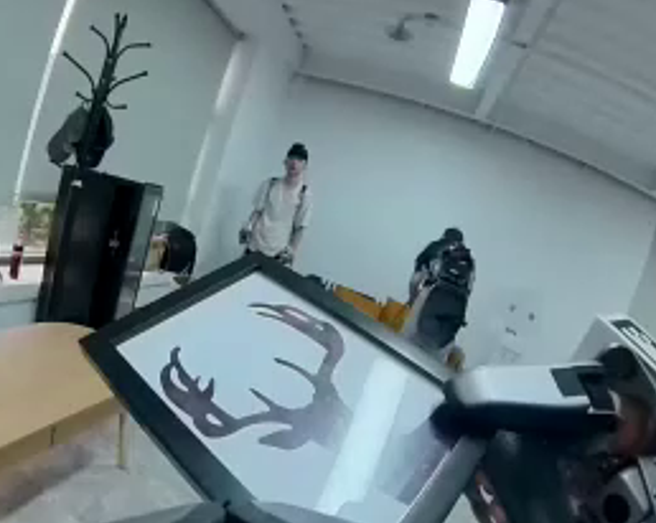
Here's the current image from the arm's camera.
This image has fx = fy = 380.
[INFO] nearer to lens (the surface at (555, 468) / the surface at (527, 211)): The surface at (555, 468).
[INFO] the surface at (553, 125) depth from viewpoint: 12 feet.
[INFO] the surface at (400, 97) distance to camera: 14 feet.
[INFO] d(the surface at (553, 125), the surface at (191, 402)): 15 feet.
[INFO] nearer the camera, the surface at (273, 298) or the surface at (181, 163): The surface at (273, 298).
